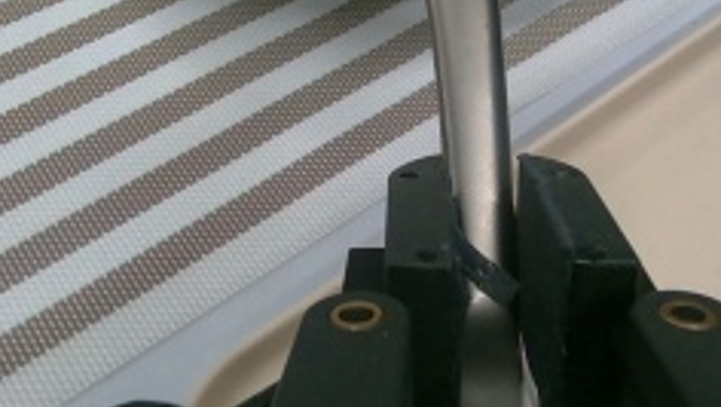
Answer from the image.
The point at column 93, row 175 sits 205 mm from the camera.
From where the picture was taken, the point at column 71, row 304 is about 186 mm away.
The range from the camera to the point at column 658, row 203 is 195 mm.
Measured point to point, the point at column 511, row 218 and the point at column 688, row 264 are 113 mm apart.
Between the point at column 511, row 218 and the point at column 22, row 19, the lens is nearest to the point at column 511, row 218.
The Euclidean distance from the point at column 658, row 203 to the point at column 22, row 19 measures 218 mm.
